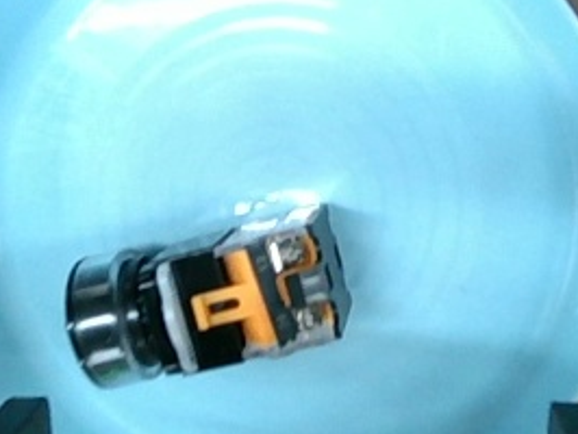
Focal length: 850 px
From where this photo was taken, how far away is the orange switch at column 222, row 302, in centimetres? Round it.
21 centimetres
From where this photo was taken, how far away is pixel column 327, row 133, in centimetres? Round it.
23 centimetres
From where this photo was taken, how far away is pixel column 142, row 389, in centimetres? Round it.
25 centimetres
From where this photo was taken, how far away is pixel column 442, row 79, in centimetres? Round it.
22 centimetres
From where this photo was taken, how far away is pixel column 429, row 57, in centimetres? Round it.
22 centimetres
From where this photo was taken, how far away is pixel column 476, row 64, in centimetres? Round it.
21 centimetres
